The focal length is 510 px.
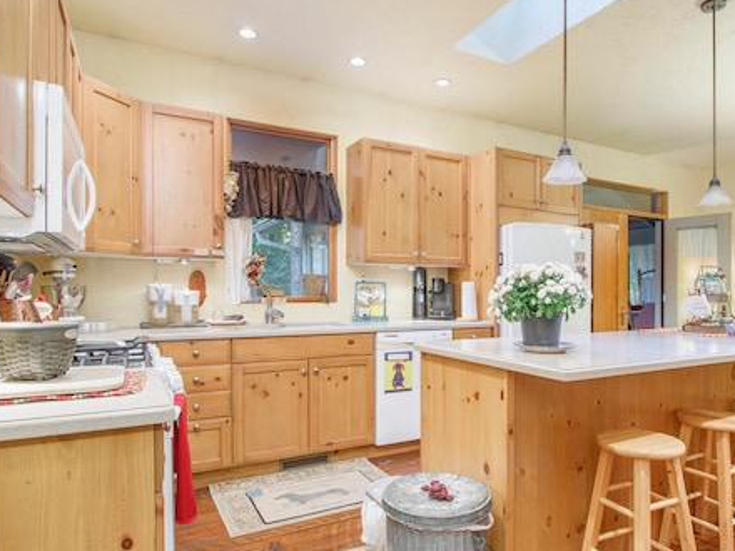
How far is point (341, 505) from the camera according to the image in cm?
288

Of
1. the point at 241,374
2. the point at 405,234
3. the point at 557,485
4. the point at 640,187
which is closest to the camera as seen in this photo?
the point at 557,485

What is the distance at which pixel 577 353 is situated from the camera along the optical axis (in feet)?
6.48

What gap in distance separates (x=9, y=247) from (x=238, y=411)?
151 centimetres

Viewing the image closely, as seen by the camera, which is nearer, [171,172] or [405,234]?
[171,172]

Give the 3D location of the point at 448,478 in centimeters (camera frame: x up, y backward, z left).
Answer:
(-79, -193, -32)

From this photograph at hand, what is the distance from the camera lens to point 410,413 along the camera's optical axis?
375 centimetres

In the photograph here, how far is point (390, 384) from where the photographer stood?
12.2 ft

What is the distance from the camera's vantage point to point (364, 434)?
364 cm

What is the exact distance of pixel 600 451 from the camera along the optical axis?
2.02 metres

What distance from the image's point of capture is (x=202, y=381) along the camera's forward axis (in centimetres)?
321

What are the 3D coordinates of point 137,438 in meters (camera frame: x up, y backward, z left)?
(-0.36, -1.20, 0.50)

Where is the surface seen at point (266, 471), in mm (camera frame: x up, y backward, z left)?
(-1290, -3421, 645)

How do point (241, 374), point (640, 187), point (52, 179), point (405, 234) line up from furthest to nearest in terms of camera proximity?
point (640, 187), point (405, 234), point (241, 374), point (52, 179)

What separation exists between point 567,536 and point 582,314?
8.68ft

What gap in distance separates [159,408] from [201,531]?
5.83 ft

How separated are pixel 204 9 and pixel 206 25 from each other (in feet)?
0.67

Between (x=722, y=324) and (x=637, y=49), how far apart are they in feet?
6.55

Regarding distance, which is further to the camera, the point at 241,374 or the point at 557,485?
the point at 241,374

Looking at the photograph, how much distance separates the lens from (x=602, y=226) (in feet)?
16.5

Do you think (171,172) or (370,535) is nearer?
(370,535)

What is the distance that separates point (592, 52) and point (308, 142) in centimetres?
227

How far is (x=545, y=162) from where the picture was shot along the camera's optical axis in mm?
4461
